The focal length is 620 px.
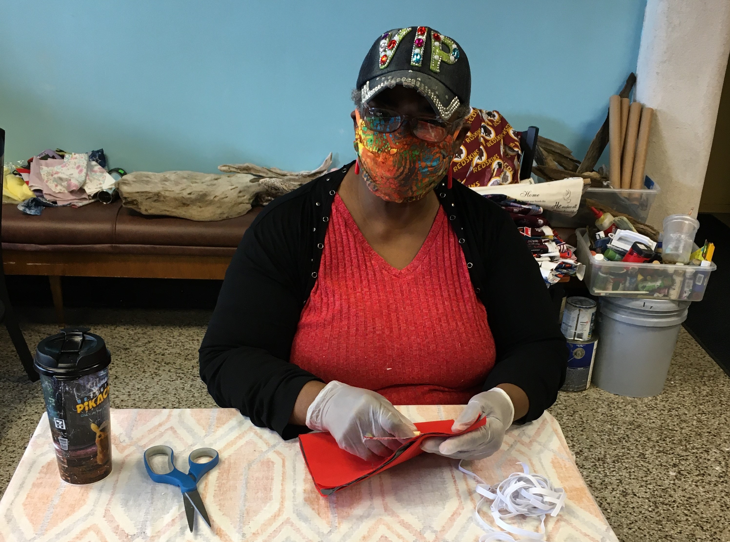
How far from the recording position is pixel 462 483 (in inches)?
38.3

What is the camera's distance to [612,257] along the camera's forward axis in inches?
96.4

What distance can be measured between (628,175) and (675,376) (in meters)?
0.92

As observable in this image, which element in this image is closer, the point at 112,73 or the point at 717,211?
the point at 112,73

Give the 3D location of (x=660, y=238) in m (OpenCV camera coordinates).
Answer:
(1.25, -0.14, 2.62)

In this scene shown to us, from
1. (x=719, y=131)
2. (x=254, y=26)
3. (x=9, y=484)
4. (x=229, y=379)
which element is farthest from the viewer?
(x=719, y=131)

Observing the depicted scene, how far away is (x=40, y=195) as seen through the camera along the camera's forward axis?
9.43 ft

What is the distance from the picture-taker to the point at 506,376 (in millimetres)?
1194

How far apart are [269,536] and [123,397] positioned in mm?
1756

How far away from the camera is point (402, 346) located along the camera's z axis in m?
1.27

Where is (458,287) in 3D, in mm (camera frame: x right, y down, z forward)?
(200, 35, 1322)

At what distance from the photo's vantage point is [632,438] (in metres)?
2.31

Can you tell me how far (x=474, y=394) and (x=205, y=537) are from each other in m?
0.68

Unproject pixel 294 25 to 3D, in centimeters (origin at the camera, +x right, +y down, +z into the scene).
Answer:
(-34, -118, 298)

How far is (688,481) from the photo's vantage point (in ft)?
6.88

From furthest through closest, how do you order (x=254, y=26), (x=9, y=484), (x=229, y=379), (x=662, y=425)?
(x=254, y=26) → (x=662, y=425) → (x=229, y=379) → (x=9, y=484)

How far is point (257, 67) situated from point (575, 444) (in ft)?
7.28

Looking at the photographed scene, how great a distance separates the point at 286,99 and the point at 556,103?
1.35 m

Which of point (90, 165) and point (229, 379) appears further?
point (90, 165)

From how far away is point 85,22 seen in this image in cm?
294

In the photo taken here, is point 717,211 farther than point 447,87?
Yes

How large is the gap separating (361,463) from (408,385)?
0.34 meters

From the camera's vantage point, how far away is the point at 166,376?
2578 millimetres
